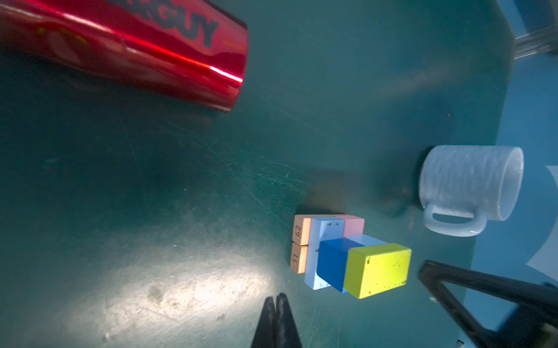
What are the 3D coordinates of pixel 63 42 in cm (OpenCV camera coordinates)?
(-8.0, -5.3, 7.4)

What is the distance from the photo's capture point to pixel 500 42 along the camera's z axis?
14.89 inches

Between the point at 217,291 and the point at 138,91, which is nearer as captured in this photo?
the point at 138,91

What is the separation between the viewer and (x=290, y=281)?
0.197m

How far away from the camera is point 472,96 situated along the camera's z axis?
35.3 cm

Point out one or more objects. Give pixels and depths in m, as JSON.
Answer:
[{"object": "mug", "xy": [468, 187], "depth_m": 0.245}]

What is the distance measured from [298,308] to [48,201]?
0.690 ft

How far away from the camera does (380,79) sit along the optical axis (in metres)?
0.225

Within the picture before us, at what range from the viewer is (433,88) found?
28.5 centimetres

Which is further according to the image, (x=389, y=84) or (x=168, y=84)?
(x=389, y=84)

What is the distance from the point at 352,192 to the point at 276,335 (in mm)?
187

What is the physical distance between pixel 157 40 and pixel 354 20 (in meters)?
0.196

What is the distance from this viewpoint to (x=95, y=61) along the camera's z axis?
8.2 centimetres

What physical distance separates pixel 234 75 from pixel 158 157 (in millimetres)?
70

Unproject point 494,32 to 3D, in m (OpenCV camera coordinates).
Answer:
(0.401, -0.275, 0.361)

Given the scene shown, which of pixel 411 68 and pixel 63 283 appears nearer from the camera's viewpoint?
pixel 63 283

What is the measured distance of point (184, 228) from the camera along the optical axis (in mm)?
140

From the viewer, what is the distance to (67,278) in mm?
112
